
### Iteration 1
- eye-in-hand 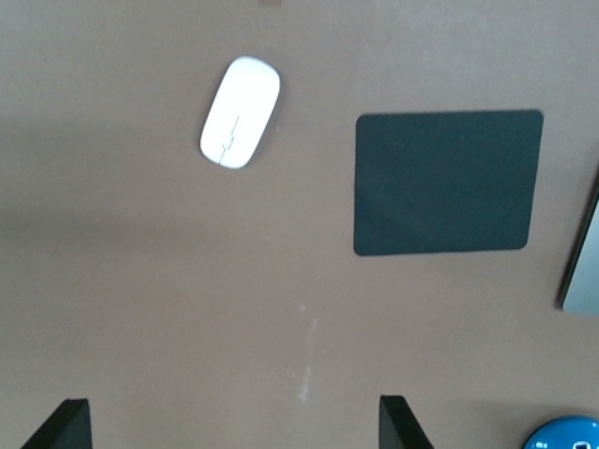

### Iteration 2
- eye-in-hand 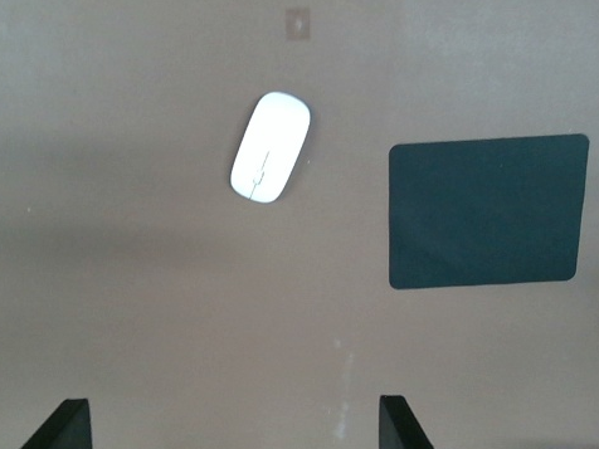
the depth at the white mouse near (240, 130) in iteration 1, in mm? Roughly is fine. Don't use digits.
five hundred six millimetres
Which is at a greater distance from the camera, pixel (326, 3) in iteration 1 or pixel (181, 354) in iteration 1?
pixel (181, 354) in iteration 1
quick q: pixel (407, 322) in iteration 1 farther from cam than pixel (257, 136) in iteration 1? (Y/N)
Y
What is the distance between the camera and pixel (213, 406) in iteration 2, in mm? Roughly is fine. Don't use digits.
five hundred eighty-seven millimetres
